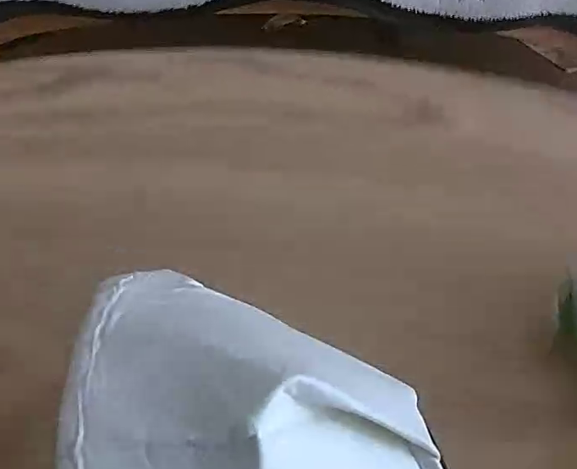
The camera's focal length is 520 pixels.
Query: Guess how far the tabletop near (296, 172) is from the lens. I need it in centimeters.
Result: 20.5
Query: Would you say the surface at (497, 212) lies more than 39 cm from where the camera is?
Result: No.
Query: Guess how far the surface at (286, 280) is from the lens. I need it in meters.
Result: 0.169
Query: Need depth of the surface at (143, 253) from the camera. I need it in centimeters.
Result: 17.7
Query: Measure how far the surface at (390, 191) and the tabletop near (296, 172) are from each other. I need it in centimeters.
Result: 3.7
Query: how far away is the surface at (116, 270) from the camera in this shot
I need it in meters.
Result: 0.172
